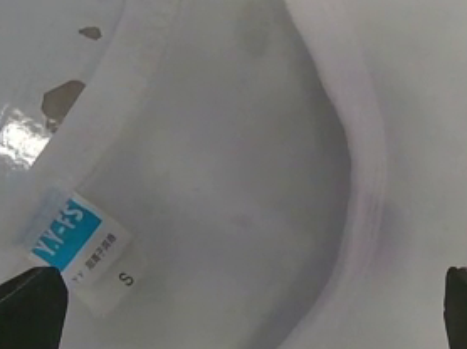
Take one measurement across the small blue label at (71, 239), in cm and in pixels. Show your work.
Physical span ≈ 1.0 cm
Endpoints: (51, 223), (82, 248)
Span in the image = sqrt((82 - 51)^2 + (248 - 223)^2) = 40 px
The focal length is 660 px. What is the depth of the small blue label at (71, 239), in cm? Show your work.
Depth = focal length * physical span / span in the image = 660 * 1.0 / 40 = 16.5 cm
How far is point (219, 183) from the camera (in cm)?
17.0
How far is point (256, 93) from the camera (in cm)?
16.5
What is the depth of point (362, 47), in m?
0.163
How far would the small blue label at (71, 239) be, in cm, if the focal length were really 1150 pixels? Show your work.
Depth = focal length * physical span / span in the image = 1150 * 1.0 / 40 = 28.8 cm
